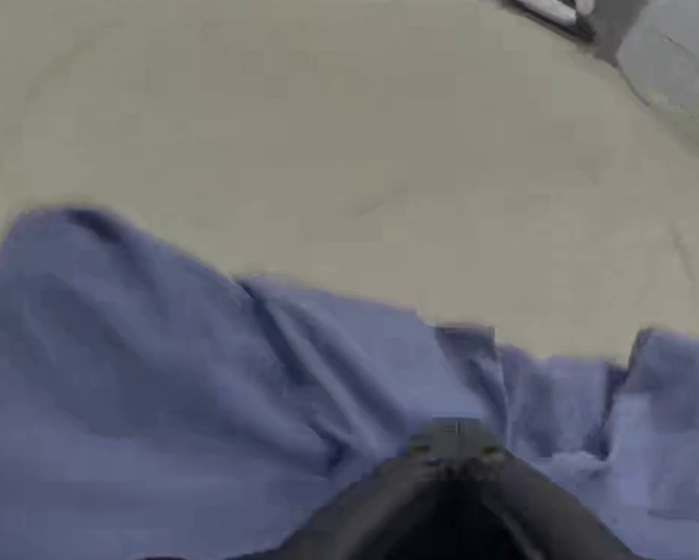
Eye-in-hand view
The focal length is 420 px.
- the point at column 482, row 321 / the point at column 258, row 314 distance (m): 0.128
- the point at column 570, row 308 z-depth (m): 0.252
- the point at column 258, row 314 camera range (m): 0.162
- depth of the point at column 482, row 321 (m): 0.229
